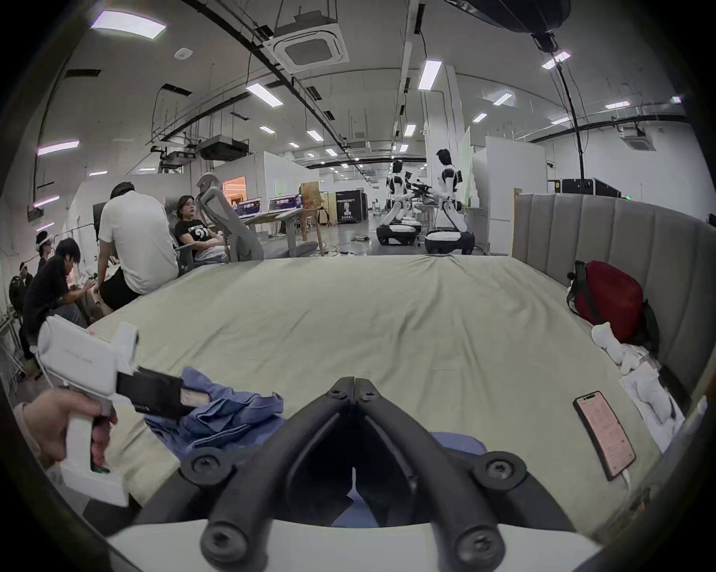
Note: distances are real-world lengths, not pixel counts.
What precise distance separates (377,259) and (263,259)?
2.347 ft

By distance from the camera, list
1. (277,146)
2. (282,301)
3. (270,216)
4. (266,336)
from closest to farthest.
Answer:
(266,336), (282,301), (270,216), (277,146)

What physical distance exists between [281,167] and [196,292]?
769.4 centimetres

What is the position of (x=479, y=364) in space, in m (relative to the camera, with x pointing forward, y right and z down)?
(0.321, 0.215, 0.139)

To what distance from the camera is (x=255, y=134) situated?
19.045ft

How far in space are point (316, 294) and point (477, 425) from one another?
1.808 ft

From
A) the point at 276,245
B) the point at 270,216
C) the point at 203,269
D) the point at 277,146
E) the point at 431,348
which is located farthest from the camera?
the point at 277,146

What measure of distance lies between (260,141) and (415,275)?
8.390 meters

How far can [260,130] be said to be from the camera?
585.4 cm

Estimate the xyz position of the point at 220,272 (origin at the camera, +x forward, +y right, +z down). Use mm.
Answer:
(1016, -757, -77)

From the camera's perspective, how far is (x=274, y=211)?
1945 mm

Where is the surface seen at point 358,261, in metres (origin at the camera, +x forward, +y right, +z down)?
(1.003, 0.003, -0.116)

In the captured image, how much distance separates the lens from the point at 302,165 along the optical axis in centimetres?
720.8

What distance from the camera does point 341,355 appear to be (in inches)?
14.96

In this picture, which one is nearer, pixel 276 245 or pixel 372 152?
pixel 276 245

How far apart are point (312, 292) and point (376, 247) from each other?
315.1cm

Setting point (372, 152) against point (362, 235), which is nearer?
point (362, 235)

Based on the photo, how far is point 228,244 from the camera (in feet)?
4.041

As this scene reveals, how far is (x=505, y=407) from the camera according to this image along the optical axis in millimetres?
228

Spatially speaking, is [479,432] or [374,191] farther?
[374,191]

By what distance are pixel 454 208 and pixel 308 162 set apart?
675.8 centimetres

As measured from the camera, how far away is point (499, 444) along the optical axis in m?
0.179

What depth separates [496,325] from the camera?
16.64 inches
